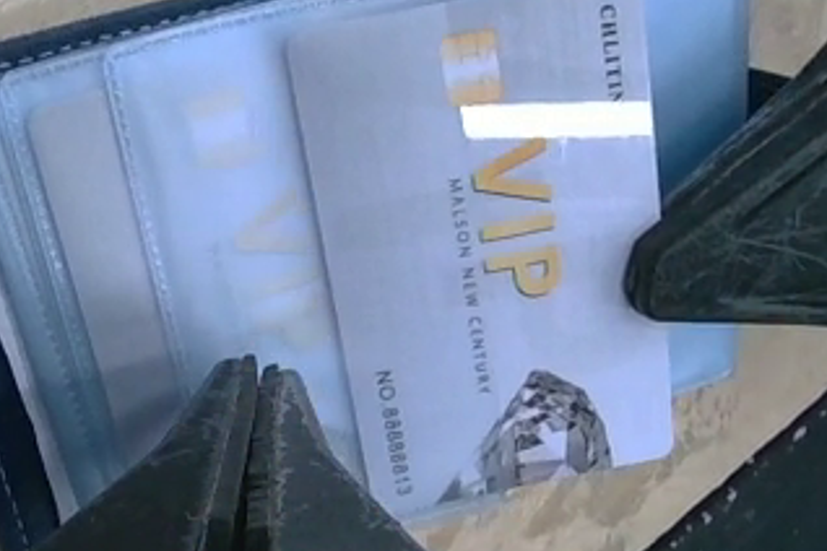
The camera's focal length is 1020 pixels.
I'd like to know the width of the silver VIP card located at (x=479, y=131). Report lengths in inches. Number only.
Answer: 2.1
